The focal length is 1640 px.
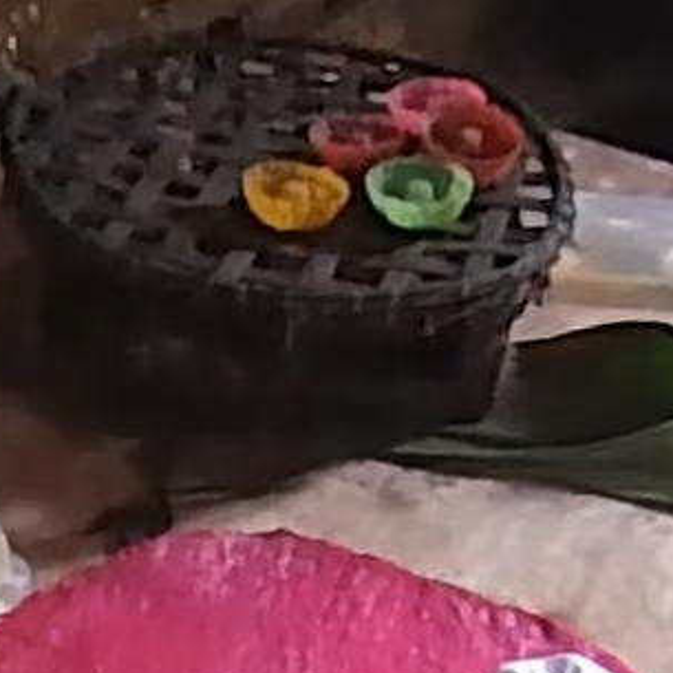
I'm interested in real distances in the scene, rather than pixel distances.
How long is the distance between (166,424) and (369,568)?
0.18m

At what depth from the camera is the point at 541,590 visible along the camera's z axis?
910 millimetres

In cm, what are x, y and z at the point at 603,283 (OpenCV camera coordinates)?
(19.3, -3.8, 121.5)

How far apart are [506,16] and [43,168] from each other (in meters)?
1.44

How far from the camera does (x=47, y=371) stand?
1005mm

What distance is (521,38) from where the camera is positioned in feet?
7.71

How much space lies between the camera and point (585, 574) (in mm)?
924

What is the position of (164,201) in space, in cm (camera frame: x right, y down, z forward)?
(-10.5, -8.2, 100.0)

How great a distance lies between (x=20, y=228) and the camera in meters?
0.95

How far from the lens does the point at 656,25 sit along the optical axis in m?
2.35

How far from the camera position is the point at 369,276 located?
943 mm

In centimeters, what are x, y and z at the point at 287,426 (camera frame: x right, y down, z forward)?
(-3.0, 5.6, 102.0)

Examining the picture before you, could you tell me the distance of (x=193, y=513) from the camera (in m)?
0.93

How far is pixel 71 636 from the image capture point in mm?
817

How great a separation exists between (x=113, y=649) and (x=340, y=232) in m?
0.30

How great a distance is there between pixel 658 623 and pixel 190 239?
33.6 cm
